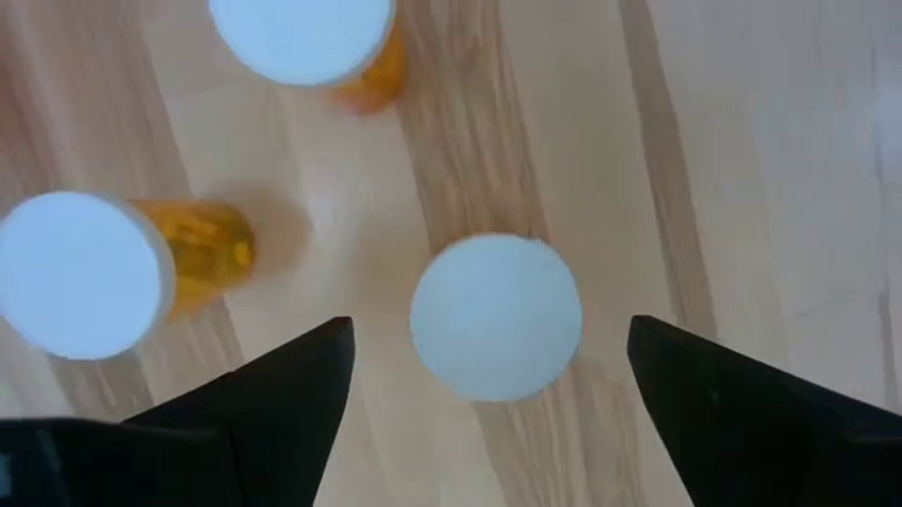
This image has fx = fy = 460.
What distance lies between the round white cap at x=496, y=309 and the tips of the gripper? [cm] Format: JSON
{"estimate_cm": 1.0}
